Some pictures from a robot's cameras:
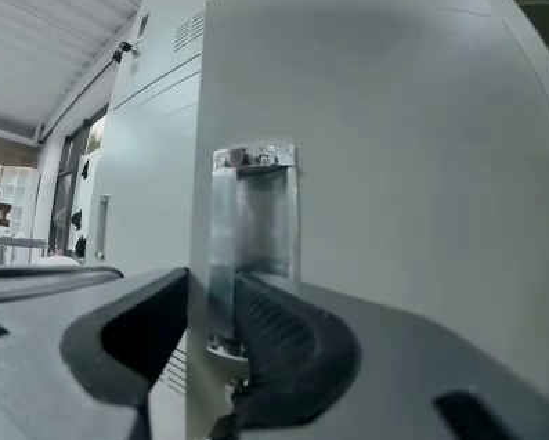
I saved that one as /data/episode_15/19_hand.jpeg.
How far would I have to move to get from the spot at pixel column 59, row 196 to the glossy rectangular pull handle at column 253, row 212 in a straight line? 150.7 inches
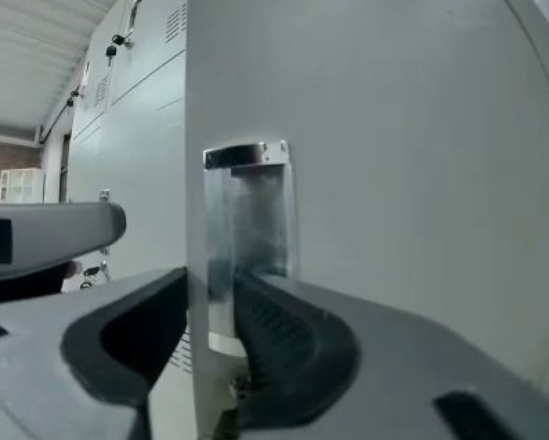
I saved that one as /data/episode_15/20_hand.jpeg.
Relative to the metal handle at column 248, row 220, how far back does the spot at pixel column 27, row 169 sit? 71.2 inches
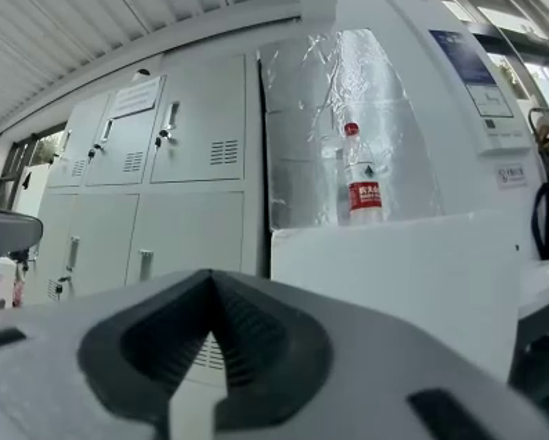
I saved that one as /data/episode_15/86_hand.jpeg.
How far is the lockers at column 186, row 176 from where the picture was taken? 18.4 inches
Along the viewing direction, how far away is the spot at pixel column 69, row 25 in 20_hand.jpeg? 28.5 inches
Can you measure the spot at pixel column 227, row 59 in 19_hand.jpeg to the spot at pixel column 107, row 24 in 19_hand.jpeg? 86.4 inches
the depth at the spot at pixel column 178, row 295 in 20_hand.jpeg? 4.0 inches
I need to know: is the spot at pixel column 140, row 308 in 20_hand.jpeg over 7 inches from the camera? No
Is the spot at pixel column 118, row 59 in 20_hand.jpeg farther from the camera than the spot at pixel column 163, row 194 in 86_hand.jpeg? No
